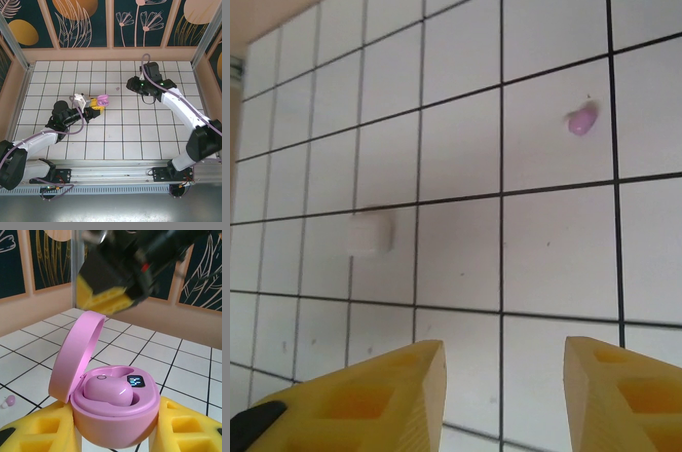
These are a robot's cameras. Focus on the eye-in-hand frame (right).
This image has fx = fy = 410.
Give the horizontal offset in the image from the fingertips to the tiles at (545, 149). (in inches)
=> right 1.5
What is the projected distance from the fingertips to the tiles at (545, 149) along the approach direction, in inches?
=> 9.9
